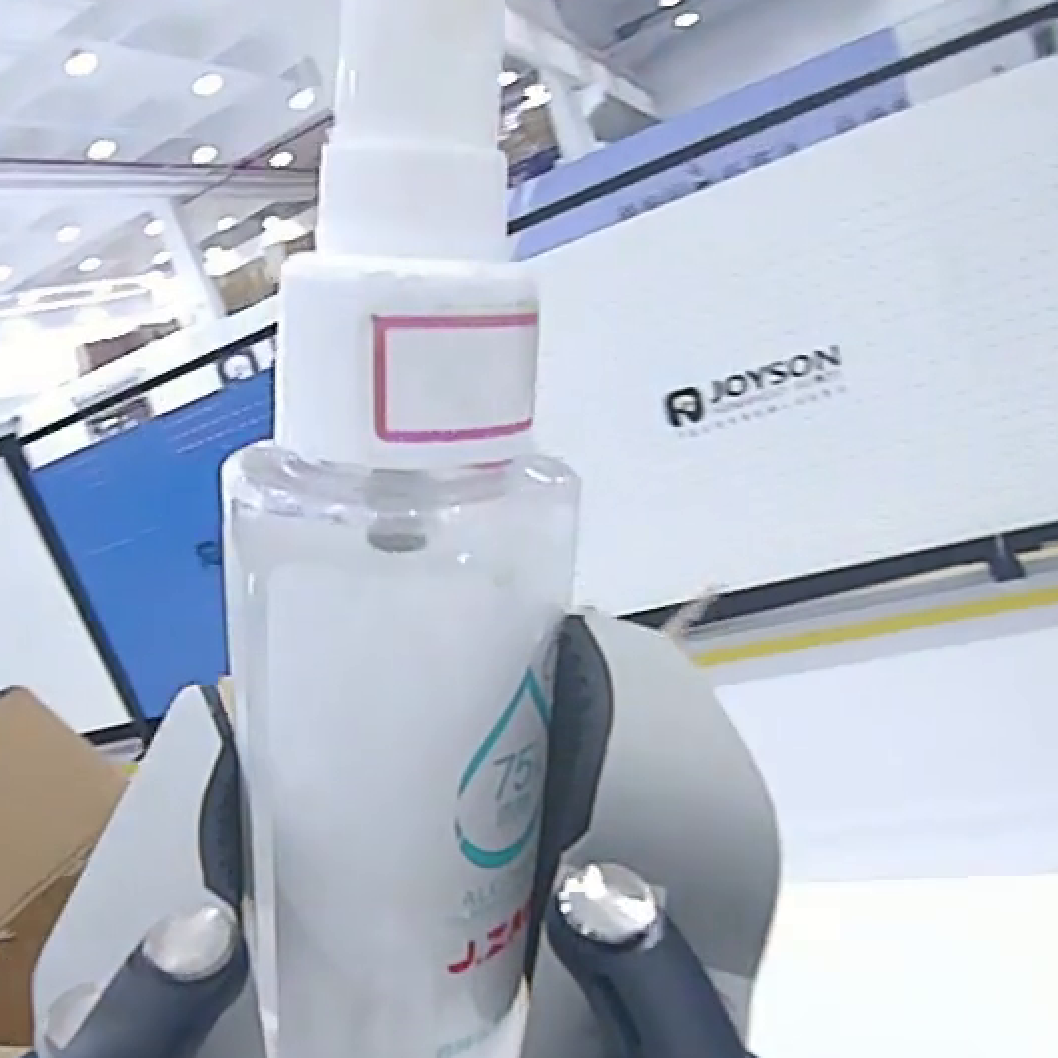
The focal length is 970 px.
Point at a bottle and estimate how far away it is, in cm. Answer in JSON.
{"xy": [400, 524], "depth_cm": 9.0}
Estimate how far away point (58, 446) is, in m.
3.154
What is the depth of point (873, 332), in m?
2.167
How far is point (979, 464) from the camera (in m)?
2.196
